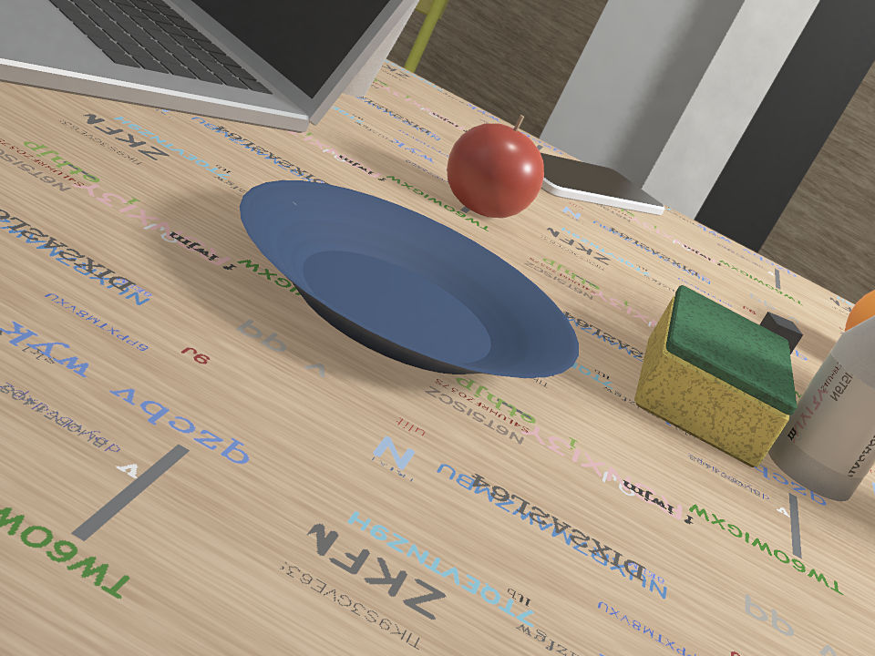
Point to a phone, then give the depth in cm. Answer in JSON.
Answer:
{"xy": [595, 186], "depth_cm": 90.5}

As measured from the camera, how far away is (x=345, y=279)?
1.761 feet

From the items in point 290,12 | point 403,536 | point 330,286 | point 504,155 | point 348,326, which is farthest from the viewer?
point 290,12

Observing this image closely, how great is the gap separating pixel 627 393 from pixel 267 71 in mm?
330

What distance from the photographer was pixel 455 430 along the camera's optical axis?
1.514 ft

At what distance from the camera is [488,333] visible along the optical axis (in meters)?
0.555

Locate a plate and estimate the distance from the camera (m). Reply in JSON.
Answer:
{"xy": [407, 282], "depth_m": 0.567}

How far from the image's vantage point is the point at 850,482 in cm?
56.9

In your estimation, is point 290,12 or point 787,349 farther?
point 290,12

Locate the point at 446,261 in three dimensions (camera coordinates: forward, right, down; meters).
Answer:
(0.593, 0.004, -0.034)

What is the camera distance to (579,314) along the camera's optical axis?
0.649m

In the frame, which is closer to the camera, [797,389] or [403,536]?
[403,536]

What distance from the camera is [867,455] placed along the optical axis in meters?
0.562

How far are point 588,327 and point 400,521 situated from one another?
275mm

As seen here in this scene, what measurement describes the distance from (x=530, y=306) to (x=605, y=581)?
19.2cm

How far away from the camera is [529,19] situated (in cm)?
419.4

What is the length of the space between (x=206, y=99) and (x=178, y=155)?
3.02 inches

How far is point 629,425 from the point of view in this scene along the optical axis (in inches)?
21.35

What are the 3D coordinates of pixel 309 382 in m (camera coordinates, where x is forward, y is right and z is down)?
(0.444, -0.049, 0.021)
